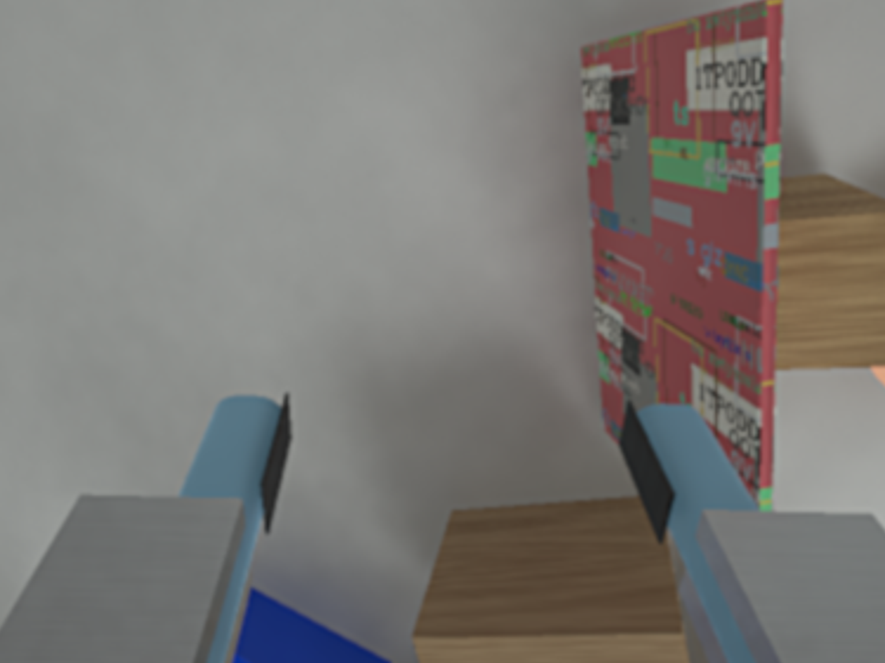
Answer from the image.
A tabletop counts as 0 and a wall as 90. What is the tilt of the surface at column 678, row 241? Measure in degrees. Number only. 70
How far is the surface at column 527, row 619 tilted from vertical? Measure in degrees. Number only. 0
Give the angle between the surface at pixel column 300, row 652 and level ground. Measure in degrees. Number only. 90
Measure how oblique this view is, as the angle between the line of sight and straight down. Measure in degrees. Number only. 23
